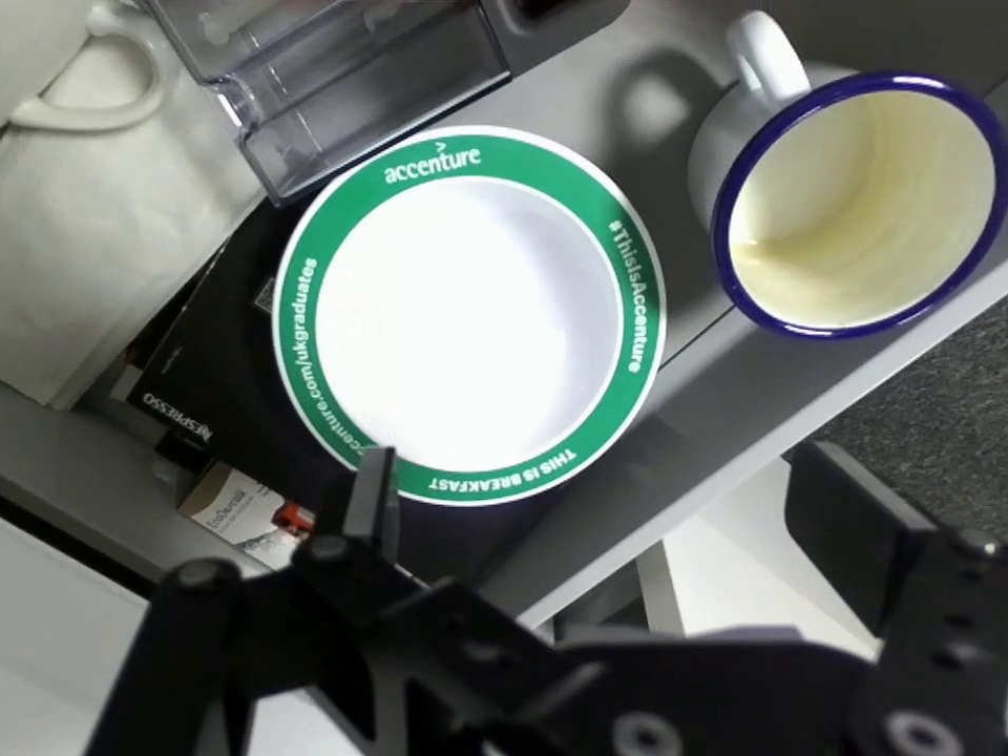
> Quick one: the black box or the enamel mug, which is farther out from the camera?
The black box is further.
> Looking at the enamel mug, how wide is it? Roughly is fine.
My estimate is 0.11 meters.
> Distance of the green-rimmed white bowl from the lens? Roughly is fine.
That's 0.32 meters.
